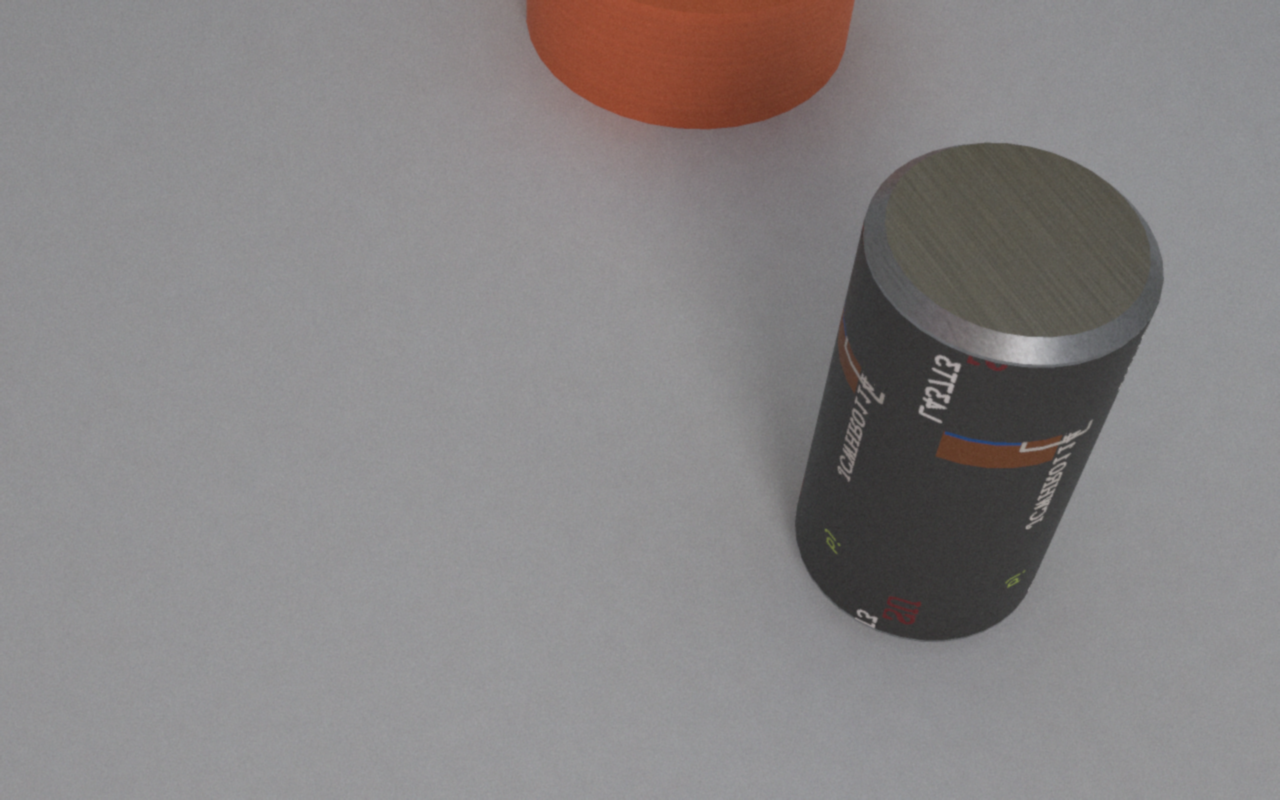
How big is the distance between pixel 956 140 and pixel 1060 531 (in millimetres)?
155

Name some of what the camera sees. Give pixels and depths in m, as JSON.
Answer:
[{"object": "can", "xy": [969, 383], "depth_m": 0.365}]

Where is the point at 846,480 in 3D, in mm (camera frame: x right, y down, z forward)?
(50, 19, 416)

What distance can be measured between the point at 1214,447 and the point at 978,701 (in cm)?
11.6

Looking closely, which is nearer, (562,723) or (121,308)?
(562,723)

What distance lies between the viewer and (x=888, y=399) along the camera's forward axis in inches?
15.13

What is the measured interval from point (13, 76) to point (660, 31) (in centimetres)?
21.3

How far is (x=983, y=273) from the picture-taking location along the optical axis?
36.6cm

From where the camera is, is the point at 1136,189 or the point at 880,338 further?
the point at 1136,189

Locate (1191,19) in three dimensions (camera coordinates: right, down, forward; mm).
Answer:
(198, -136, 617)

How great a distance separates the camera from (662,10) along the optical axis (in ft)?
1.74

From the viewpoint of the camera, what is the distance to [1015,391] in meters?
0.36

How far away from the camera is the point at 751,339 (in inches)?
20.14

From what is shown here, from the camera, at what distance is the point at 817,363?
50.8cm

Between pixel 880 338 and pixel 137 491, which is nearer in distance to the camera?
pixel 880 338

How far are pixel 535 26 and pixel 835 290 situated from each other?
14.2 cm

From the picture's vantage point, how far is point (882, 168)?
1.838 ft

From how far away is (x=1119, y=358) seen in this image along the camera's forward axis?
367 millimetres
